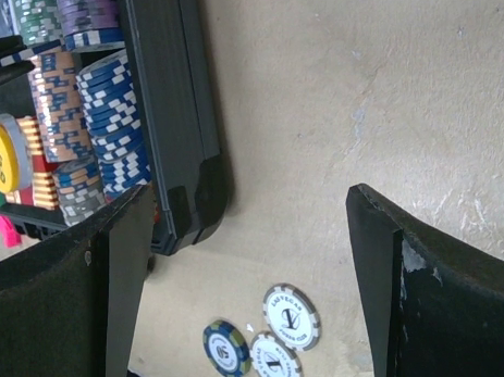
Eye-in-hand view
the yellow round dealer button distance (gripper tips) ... 24.7 centimeters
